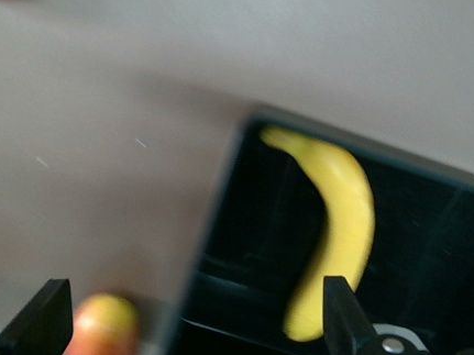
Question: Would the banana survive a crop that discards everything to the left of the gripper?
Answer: yes

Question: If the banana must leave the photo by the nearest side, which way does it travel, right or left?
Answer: right

